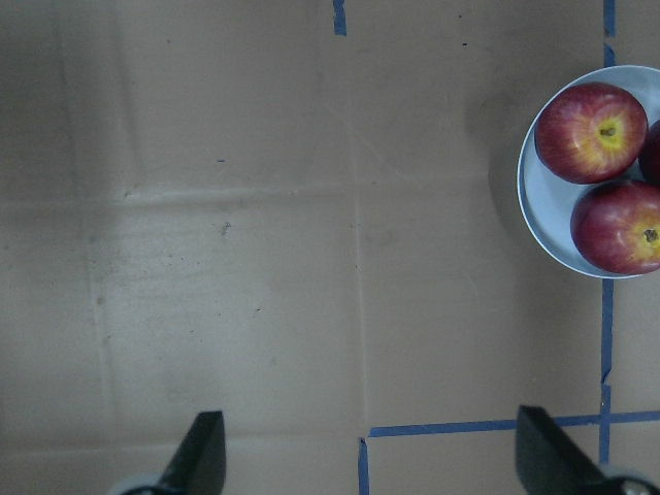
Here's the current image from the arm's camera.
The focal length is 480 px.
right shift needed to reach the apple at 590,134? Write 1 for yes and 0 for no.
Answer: 1
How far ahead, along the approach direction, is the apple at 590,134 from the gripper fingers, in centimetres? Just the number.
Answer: 21.2
